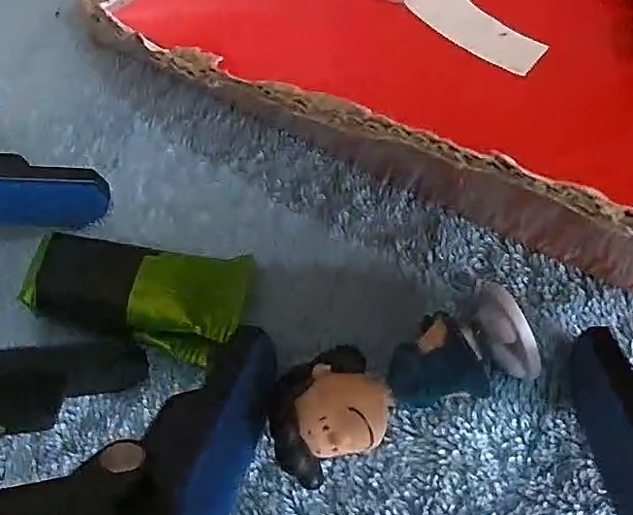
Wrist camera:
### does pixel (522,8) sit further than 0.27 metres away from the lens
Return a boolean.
False

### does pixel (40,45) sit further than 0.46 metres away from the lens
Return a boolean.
False

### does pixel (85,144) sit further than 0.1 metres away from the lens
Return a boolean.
True

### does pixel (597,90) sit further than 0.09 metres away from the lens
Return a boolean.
True

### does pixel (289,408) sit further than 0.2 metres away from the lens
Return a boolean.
False

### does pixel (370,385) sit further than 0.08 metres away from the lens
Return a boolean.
True

